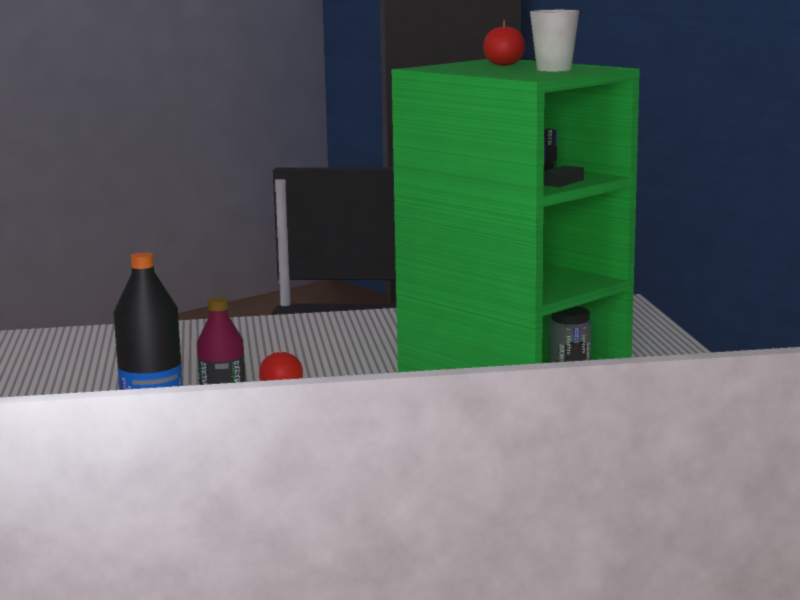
What distance is point (406,235) from the camera at, in m?
=> 2.2 meters
the camera and the cup at (554,38) less than 1 meter apart? (Y/N)
=> N
Next, the distance between the jar at (570,335) and point (612,82). Answer in m.
=> 0.4 meters
I want to know how far point (155,315) is from the camera. Answer in m.
=> 1.9 meters
Is the block at (563,176) more distant from the camera than 3.4 meters? (Y/N)
=> N
What's the camera's distance to the jar at (570,335), in m?
=> 2.2 meters
